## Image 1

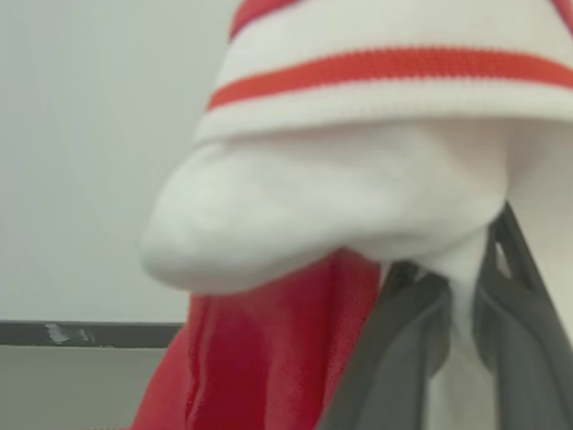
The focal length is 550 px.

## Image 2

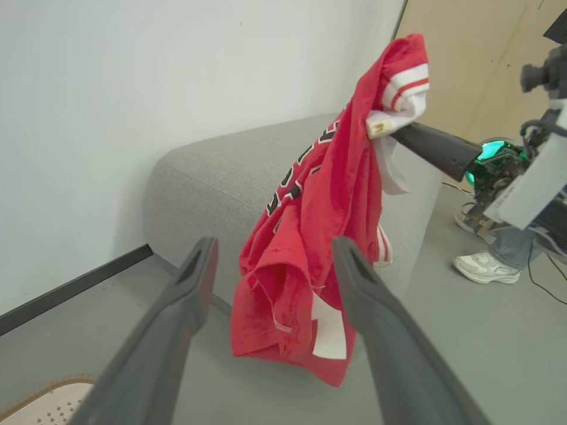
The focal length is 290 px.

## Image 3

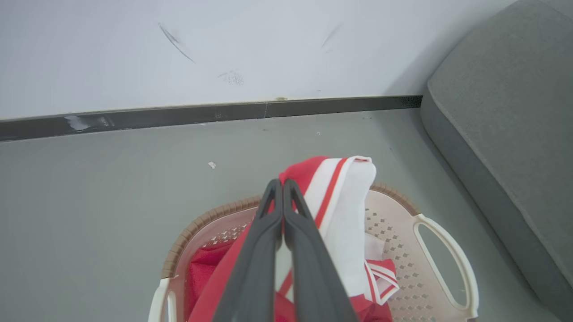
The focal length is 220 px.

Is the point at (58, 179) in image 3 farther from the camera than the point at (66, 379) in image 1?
Nope.
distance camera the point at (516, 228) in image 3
36.5 cm.
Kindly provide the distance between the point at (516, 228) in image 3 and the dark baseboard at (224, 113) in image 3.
58.8 cm.
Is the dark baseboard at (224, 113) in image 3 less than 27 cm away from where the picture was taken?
Nope.
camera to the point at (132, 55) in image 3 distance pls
31.9 cm.
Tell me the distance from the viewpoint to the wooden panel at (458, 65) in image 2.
149.5 cm.
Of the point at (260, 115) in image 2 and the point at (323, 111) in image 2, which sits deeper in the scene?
The point at (323, 111) in image 2.
